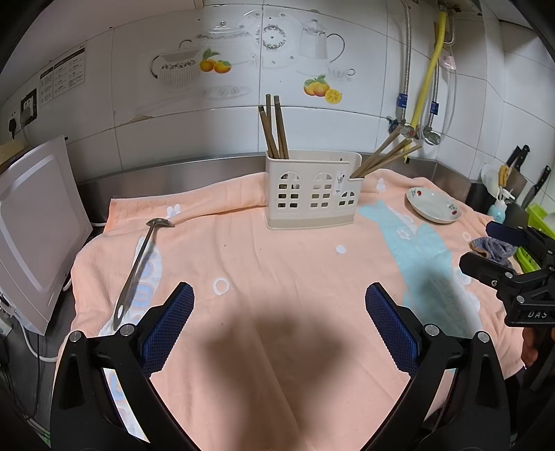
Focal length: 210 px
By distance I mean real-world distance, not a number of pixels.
**How far is the spot at pixel x=396, y=84 located from the spot at pixel x=321, y=146?**
303 millimetres

**what depth is the spot at pixel x=176, y=198 at**
437 millimetres

**Quick check: how far is the spot at pixel x=176, y=198 from the spot at pixel x=359, y=111?**
492 millimetres

**Tell me the distance from the viewpoint to the spot at pixel x=321, y=146.**
499 millimetres

**how far away is the spot at pixel x=359, y=111 from the camera in this shot**
466 millimetres

**hey which is further back, the spot at pixel x=396, y=84 or the spot at pixel x=204, y=67**
the spot at pixel x=396, y=84

**The spot at pixel x=393, y=280 and the spot at pixel x=309, y=83: which is further from the camera?**
the spot at pixel x=309, y=83

